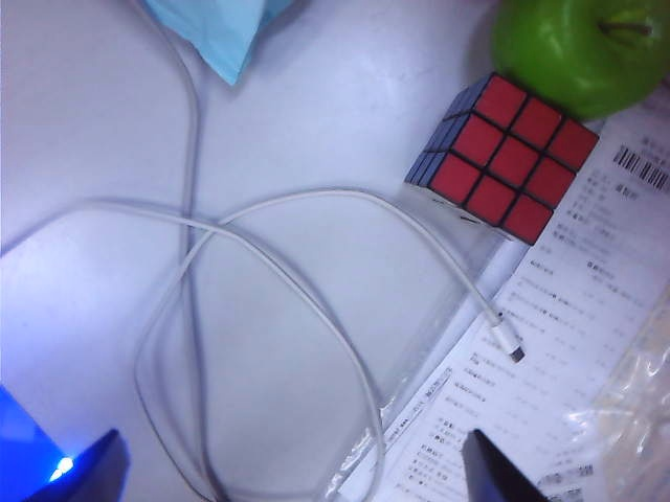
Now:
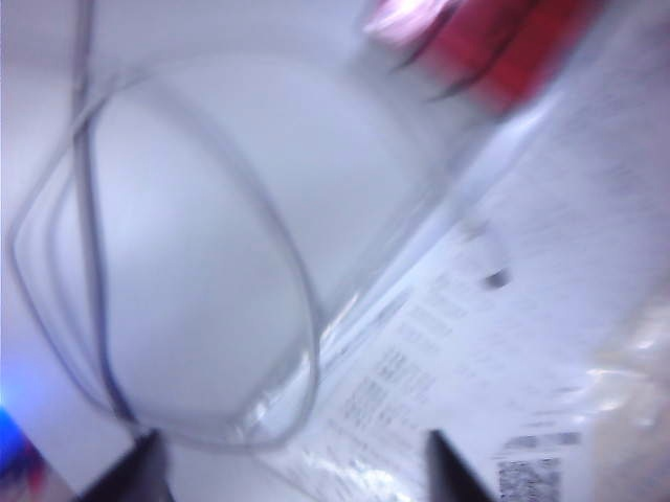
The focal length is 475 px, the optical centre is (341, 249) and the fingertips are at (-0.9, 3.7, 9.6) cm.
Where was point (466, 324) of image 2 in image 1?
[495, 393]
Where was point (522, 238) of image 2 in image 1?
[529, 323]
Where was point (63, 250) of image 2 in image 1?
[169, 368]
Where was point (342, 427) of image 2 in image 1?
[408, 487]
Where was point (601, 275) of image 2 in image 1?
[588, 344]
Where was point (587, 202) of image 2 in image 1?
[571, 292]
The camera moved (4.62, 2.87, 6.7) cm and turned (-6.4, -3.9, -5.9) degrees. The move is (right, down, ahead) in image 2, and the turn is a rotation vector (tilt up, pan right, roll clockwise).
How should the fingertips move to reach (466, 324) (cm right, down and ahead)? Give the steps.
Same point in image 1: (495, 393)
Lens distortion: small
With the camera's turn undone = (495, 393) rotated by (6.4, 3.9, 5.9) degrees = (513, 356)
Parallax in x = 513 - 466 = 47 px
Pixels from centre = 513 - 341 = 172 px
Depth = (focal length × move right - pixels from centre × move ahead) / parallax = (475 × 4.62 - 172 × 6.7) / 47 = (2194.5 - 1152.4) / 47 = 1042.1 / 47 = 22.2 cm
Right of the camera = (x - centre x) × depth / focal length = (466 - 341) × 22.2 / 475 = 5.8 cm
Down from the camera = (y - centre y) × depth / focal length = (324 - 249) × 22.2 / 475 = 3.5 cm
From the fingertips = (right, down, depth) - fingertips = (5.8, 3.5, 22.2) - (-0.9, 3.7, 9.6) = (6.7, -0.2, 12.6) cm
If I closed now, would that point be between the fingertips? no
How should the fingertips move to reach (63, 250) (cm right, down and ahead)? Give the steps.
Same point in image 1: (169, 368)
Lens distortion: small
With the camera's turn undone = (169, 368) rotated by (6.4, 3.9, 5.9) degrees = (200, 295)
Parallax in x = 200 - 63 = 137 px
Pixels from centre = 200 - 341 = -141 px
Depth = (focal length × move right - pixels from centre × move ahead) / parallax = (475 × 4.62 - (-141) × 6.7) / 137 = (2194.5 - (-944.7)) / 137 = 3139.2 / 137 = 22.9 cm
Right of the camera = (x - centre x) × depth / focal length = (63 - 341) × 22.9 / 475 = -13.4 cm
Down from the camera = (y - centre y) × depth / focal length = (250 - 249) × 22.9 / 475 = 0.0 cm
From the fingertips = (right, down, depth) - fingertips = (-13.4, 0.0, 22.9) - (-0.9, 3.7, 9.6) = (-12.5, -3.7, 13.3) cm
If I closed now, would that point be between the fingertips? no
